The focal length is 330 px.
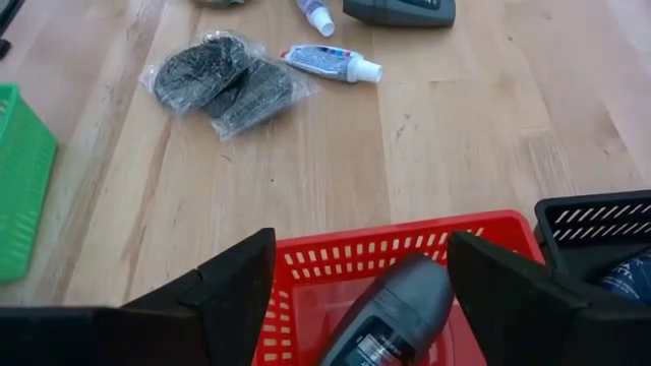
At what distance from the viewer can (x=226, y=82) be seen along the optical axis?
0.280 metres

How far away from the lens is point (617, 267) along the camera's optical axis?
0.615 feet

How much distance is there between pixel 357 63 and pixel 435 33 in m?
0.097

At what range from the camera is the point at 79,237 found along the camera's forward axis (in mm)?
248

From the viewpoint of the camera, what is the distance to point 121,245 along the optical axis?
243mm

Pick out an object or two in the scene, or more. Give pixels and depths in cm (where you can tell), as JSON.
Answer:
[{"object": "red mesh basket", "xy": [346, 288]}, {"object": "dark blue-grey mini bottle", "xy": [392, 315], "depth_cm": 16.5}]

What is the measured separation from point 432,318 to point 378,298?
0.029 m

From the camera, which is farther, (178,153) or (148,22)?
(148,22)

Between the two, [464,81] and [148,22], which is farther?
[148,22]

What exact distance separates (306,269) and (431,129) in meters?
0.154

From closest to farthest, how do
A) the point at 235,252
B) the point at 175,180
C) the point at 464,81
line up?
the point at 235,252, the point at 175,180, the point at 464,81

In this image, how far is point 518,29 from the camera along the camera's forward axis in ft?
1.034

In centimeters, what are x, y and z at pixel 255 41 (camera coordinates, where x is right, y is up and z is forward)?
(-7.3, 14.6, 33.4)

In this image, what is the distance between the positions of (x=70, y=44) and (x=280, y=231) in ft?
1.077

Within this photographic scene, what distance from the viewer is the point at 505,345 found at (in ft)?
0.245

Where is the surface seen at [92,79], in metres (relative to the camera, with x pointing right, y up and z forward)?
(-0.236, 0.105, 0.325)

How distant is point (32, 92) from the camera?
0.324 m

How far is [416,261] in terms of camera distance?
17.9cm
